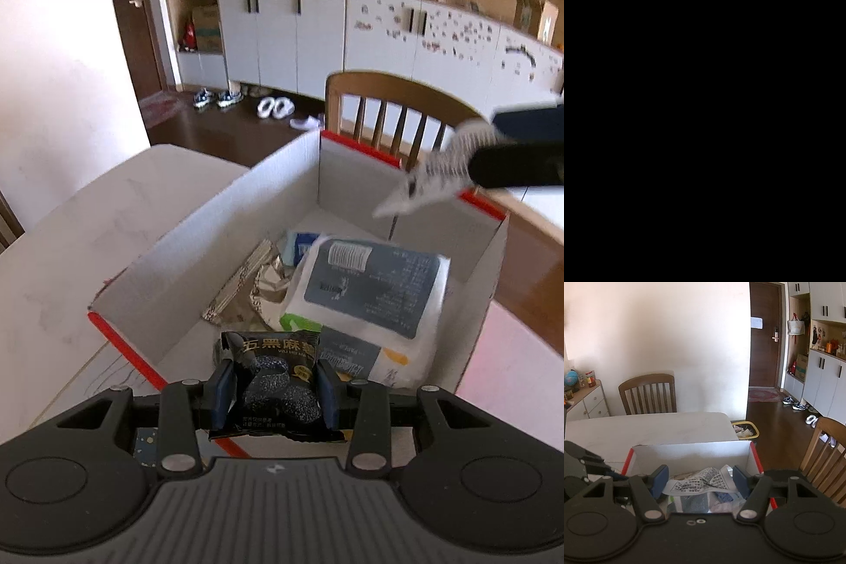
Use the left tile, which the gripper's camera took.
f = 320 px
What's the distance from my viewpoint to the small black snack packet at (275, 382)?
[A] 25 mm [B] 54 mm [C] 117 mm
[C]
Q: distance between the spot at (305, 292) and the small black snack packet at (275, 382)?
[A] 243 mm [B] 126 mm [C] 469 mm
[B]
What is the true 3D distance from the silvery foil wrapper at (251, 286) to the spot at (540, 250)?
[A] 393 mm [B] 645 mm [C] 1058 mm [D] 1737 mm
[D]
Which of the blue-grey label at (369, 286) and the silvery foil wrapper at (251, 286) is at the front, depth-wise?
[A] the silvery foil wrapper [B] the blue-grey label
[B]
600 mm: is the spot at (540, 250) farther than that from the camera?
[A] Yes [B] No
[A]
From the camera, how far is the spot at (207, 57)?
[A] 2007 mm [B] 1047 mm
[A]
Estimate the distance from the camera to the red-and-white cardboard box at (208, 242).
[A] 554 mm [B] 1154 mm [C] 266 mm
[C]
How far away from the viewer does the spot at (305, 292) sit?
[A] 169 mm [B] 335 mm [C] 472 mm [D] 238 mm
[D]
